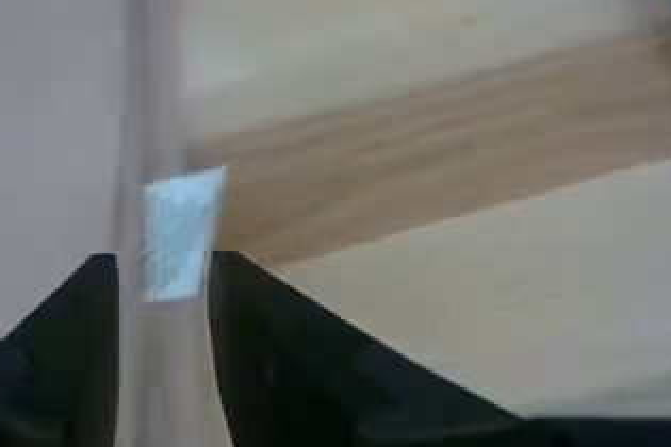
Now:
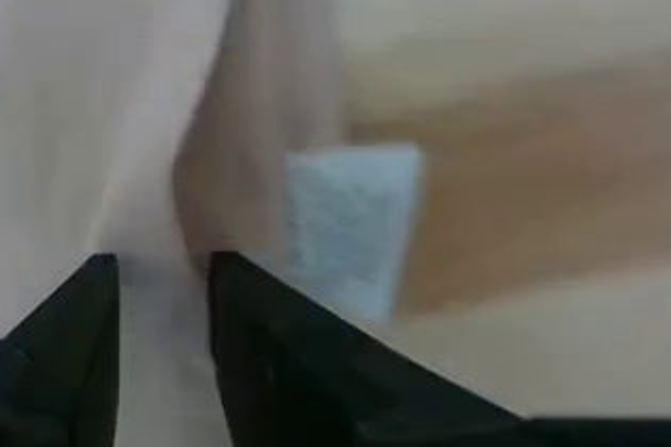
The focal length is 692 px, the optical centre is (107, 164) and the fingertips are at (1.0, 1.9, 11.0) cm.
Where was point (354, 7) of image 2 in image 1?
[188, 70]
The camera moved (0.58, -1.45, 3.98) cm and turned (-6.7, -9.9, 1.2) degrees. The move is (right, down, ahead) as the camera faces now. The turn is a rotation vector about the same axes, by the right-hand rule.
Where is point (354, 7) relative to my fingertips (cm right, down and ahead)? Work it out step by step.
In image 1: (188, 70)
Lens distortion: small
Corrected for the turn = (188, 70) rotated by (6.7, 9.9, -1.2) degrees = (314, -22)
Disparity in x = 314 - 354 = -40 px
Pixels from centre = 314 - 107 = 207 px
Depth = (focal length * move right - pixels from centre * move ahead) / disparity = (692 * 0.58 - 207 * 3.98) / (-40) = (401.36 - 823.86) / (-40) = -422.5 / (-40) = 10.6 cm
Right of the camera = (x - centre x) * depth / focal length = (354 - 107) * 10.6 / 692 = 3.8 cm
Down from the camera = (y - centre y) * depth / focal length = (7 - 164) * 10.6 / 692 = -2.4 cm
Offset = (right, down, depth) - fingertips = (3.8, -2.4, 10.6) - (1.0, 1.9, 11.0) = (2.8, -4.3, -0.4) cm
Between the fingers? no
